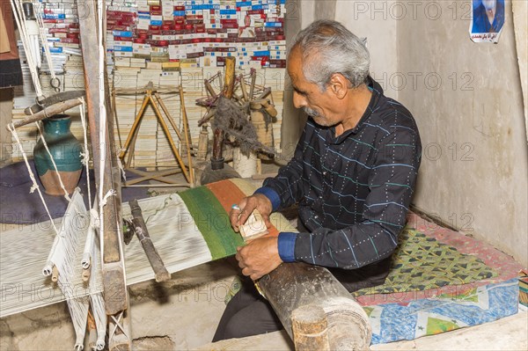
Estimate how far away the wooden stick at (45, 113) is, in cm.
204.9
